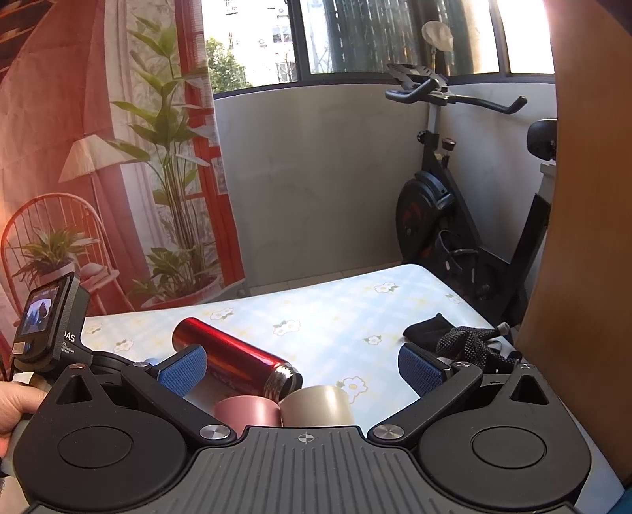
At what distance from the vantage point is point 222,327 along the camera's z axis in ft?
1.606

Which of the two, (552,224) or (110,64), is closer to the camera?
(552,224)

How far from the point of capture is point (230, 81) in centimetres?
119.4

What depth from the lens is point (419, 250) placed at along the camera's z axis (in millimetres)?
1199

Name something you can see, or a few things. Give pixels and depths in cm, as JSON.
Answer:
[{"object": "black glove", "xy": [458, 338], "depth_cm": 33.6}, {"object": "pink cup", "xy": [247, 411], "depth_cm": 25.0}, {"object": "cream cup", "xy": [316, 405], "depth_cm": 24.9}, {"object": "exercise bike", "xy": [454, 222], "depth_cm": 95.3}]

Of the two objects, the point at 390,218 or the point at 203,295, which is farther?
the point at 390,218

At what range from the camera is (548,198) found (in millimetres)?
509

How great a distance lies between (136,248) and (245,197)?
2.025 feet

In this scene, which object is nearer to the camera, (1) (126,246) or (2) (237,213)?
(1) (126,246)

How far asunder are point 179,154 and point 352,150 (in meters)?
0.817

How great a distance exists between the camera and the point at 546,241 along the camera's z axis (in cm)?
28.9

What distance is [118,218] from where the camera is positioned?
835 mm

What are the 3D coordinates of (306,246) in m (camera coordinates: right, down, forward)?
(0.005, -0.161, 1.526)

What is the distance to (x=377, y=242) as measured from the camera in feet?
5.124

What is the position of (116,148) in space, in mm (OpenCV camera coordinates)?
(-616, -418, 749)

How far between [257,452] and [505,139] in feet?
4.043

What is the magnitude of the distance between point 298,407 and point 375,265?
4.697ft

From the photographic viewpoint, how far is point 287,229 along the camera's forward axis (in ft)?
4.836
